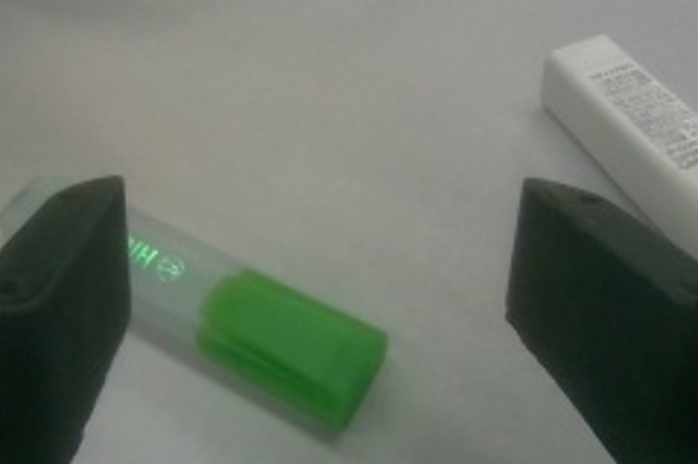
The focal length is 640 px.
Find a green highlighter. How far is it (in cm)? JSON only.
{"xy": [290, 342], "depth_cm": 14.4}
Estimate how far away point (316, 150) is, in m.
0.20
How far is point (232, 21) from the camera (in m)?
0.26
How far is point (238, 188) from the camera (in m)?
0.20
